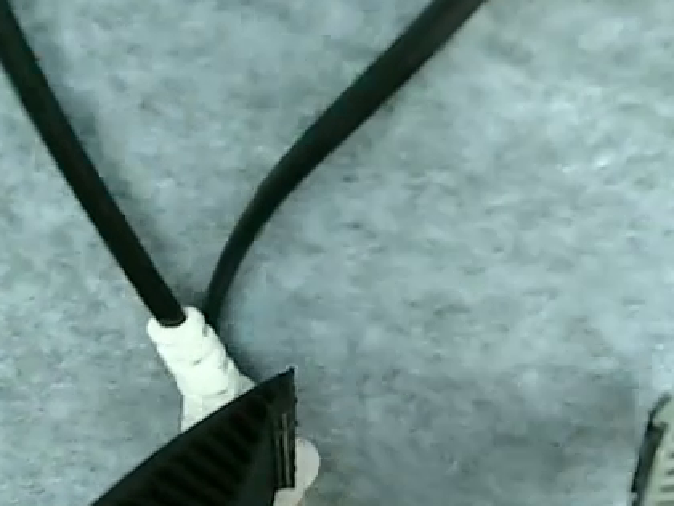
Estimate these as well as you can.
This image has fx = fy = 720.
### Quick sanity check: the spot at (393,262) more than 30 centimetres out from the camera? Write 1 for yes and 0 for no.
0

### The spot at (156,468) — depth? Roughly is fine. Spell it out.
Ten centimetres.

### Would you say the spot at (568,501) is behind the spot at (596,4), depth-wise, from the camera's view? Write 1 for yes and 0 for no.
1

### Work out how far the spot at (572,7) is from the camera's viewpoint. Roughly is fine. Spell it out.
Nine centimetres.

